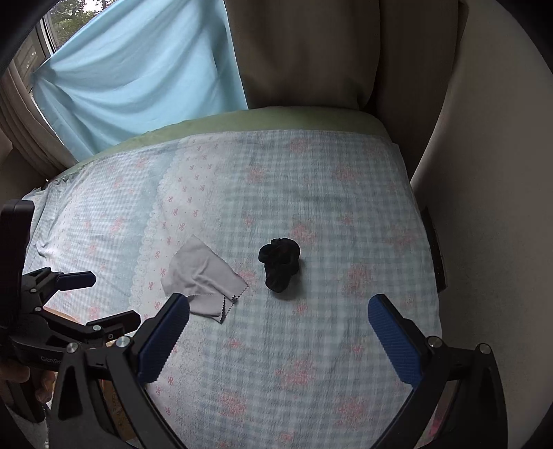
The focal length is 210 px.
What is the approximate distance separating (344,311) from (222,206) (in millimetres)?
273

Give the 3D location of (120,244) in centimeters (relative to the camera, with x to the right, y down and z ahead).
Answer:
(-35.2, 1.8, 38.0)

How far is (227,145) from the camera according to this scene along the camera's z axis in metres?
0.45

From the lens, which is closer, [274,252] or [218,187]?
[274,252]

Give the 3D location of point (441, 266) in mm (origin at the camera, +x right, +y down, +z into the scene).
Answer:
(437, 80, 439)

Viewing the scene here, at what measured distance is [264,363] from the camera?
10.01 inches

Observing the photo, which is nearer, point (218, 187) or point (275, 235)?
point (275, 235)

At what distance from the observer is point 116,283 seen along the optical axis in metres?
0.34

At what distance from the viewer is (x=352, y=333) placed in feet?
0.84

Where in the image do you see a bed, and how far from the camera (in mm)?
(311, 345), 258 mm

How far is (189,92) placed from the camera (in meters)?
0.66

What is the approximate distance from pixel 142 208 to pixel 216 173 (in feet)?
0.64

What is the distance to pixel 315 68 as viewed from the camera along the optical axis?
0.40 meters

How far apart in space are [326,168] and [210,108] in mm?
661

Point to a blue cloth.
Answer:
(138, 76)

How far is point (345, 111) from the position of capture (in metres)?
0.49

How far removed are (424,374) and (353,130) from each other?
51.0cm

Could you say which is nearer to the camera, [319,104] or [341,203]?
[341,203]

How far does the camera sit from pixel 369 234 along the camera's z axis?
31.7cm
